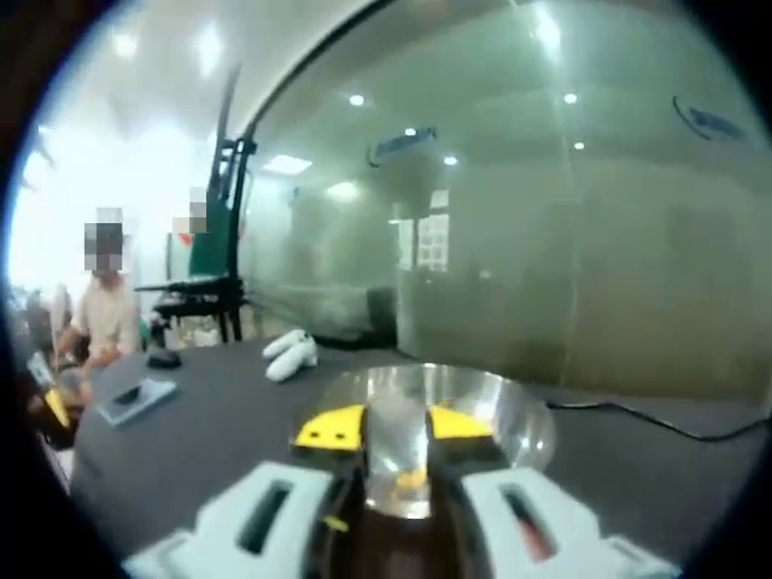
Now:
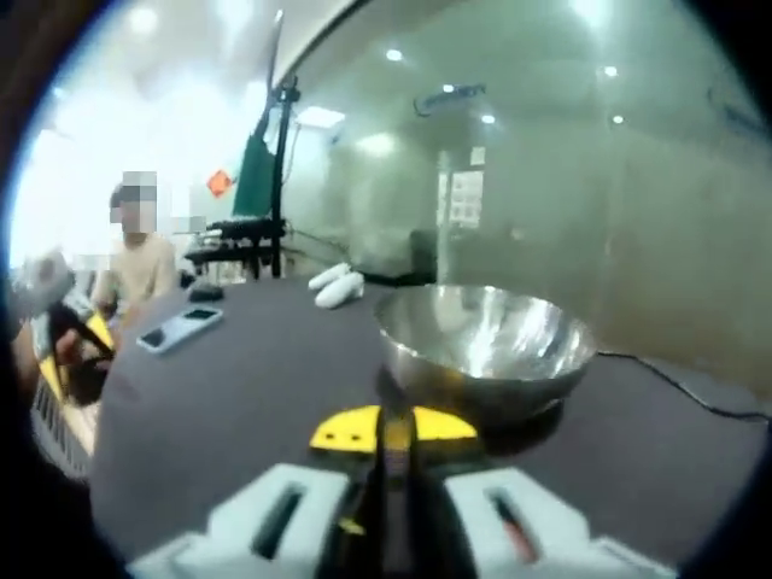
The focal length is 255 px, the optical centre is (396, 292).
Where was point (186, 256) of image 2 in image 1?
[153, 308]
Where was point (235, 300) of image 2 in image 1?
[193, 369]
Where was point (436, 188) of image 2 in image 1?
[394, 240]
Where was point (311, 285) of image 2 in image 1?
[266, 353]
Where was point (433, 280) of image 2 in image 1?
[394, 340]
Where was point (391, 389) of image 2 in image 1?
hidden
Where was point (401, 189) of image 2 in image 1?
[357, 244]
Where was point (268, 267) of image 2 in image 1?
[231, 324]
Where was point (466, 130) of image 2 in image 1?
[422, 176]
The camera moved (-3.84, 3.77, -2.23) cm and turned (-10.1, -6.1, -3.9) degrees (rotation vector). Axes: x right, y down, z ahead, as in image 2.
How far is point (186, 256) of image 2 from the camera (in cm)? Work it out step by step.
Same point in image 1: (153, 308)
Lens distortion: too large to triangulate
Depth ≈ 125.8 cm
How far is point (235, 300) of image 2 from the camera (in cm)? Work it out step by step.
Same point in image 1: (193, 369)
Lens distortion: too large to triangulate
Depth ≈ 45.9 cm
